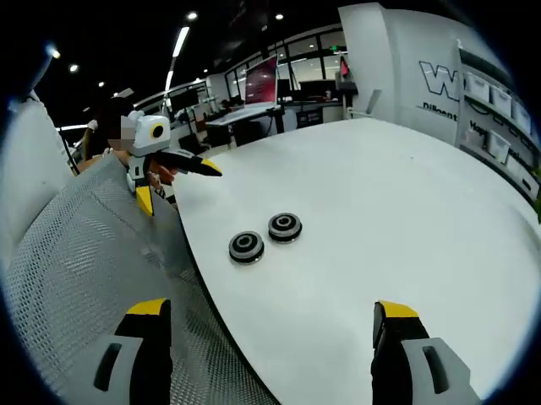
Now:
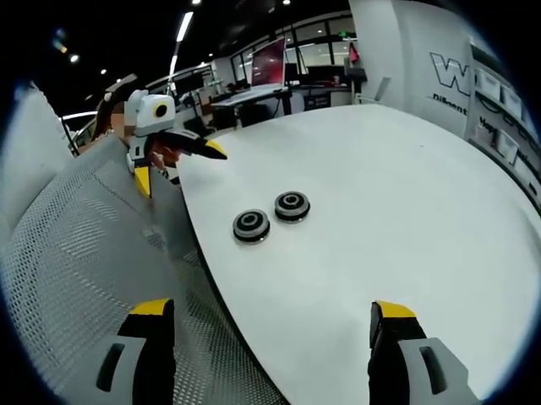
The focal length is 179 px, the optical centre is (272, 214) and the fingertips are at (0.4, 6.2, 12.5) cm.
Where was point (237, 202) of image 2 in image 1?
[232, 222]
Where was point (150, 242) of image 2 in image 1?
[148, 260]
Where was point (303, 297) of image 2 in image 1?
[299, 312]
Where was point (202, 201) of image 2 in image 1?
[198, 220]
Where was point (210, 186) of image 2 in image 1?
[205, 205]
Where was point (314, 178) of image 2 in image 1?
[306, 198]
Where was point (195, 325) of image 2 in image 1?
[195, 341]
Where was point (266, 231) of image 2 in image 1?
[260, 252]
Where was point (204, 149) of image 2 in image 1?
[200, 168]
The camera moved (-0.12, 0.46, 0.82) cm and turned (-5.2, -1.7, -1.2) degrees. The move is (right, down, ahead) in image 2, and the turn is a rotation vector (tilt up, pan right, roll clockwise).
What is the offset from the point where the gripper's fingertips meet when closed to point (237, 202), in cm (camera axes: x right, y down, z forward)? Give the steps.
Same point in image 1: (232, 222)
Lens distortion: small
With the camera's turn undone = (232, 222) rotated by (5.2, 1.7, 1.2) degrees = (238, 205)
Shift in y = 205 - 202 = 3 px, too small to triangulate
Depth ≈ 26.1 cm
Right of the camera = (x - centre x) · depth / focal length = (237 - 272) · 26.1 / 179 = -5.1 cm
Down from the camera = (y - centre y) · depth / focal length = (202 - 214) · 26.1 / 179 = -1.7 cm
From the fingertips = (right, down, depth) - fingertips = (-5.1, -1.7, 26.1) - (0.4, 6.2, 12.5) = (-5.5, -7.9, 13.6) cm
Would the fingertips close on that exact spot? no
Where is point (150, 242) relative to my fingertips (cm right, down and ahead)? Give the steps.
Same point in image 1: (148, 260)
Lens distortion: too large to triangulate
Depth ≈ 18.0 cm
Right of the camera ≈ -15.0 cm
Down from the camera ≈ 3.5 cm
From the fingertips = (right, down, depth) - fingertips = (-15.0, 3.5, 18.0) - (0.4, 6.2, 12.5) = (-15.4, -2.7, 5.5) cm
Would the fingertips close on that exact spot? no
